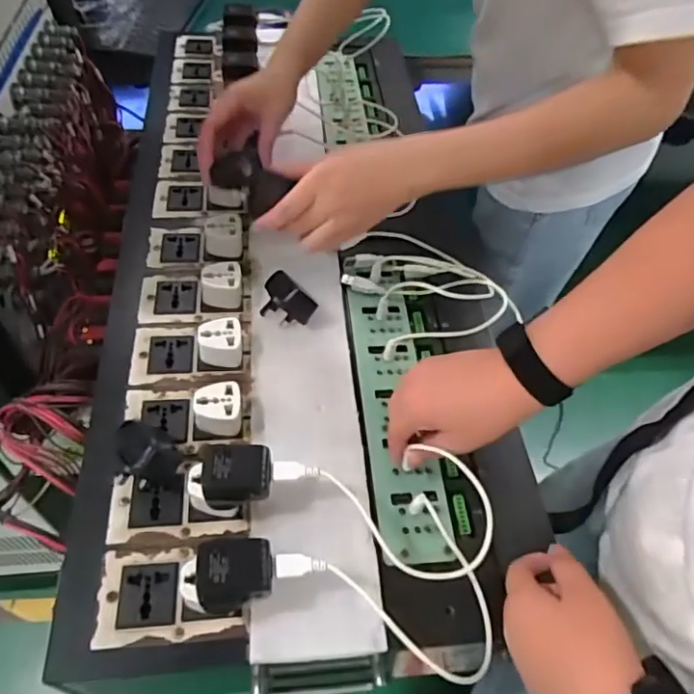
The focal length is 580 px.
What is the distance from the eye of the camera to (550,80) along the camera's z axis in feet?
2.007

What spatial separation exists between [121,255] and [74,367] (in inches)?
6.29

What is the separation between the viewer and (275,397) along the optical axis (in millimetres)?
525

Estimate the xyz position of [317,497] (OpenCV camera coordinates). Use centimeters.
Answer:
(-2.4, 12.0, 46.5)

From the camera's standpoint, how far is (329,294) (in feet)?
1.950

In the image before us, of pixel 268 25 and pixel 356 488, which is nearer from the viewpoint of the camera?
pixel 356 488

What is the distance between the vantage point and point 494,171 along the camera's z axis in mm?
471

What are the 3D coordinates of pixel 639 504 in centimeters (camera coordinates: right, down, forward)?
(19.8, 10.7, 40.1)

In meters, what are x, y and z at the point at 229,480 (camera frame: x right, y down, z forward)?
(-0.084, 0.096, 0.418)

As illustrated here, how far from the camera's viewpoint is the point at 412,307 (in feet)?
2.030

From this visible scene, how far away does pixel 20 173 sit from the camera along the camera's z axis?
63.4 centimetres

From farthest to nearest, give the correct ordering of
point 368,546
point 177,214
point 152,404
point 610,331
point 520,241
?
point 520,241 → point 177,214 → point 152,404 → point 368,546 → point 610,331

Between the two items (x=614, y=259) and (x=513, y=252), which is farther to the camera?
(x=513, y=252)

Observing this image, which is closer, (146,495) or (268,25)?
(146,495)

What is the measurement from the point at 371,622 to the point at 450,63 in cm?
93.2

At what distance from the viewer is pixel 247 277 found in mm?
604

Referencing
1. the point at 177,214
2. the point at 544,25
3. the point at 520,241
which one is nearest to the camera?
the point at 544,25

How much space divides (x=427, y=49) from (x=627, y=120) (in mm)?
608

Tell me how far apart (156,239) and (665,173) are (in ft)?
2.122

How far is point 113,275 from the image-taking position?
26.46 inches

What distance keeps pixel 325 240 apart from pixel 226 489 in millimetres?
214

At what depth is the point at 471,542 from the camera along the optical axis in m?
0.477

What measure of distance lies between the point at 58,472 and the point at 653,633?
1.605 ft
